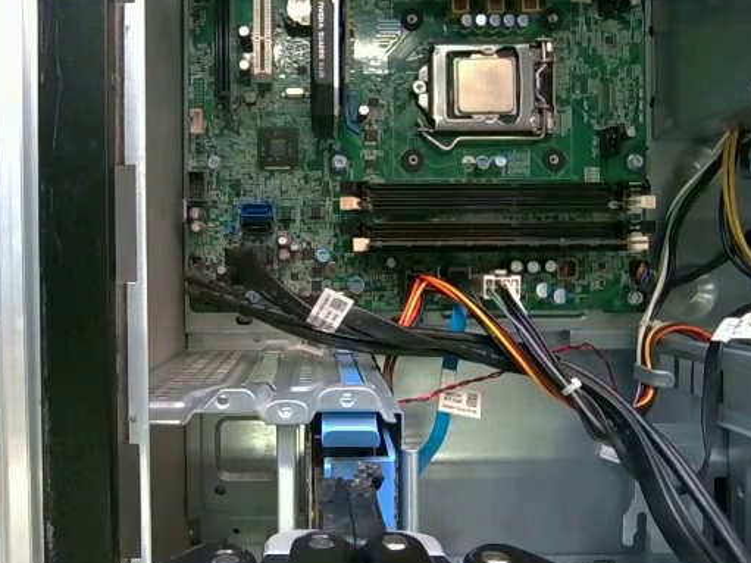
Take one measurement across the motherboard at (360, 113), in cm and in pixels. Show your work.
True size: about 24.2 cm
Opposite edges: (190, 113), (645, 113)
Size in pixels = 645 - 190 = 455 px
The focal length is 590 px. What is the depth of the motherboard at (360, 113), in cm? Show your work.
Distance = focal length * true size / size in pixels = 590 * 24.2 / 455 = 31.4 cm
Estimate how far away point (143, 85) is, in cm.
15.9
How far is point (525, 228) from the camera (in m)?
0.30
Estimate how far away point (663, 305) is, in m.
0.32
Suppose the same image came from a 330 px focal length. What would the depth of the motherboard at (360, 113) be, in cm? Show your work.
Distance = focal length * true size / size in pixels = 330 * 24.2 / 455 = 17.6 cm
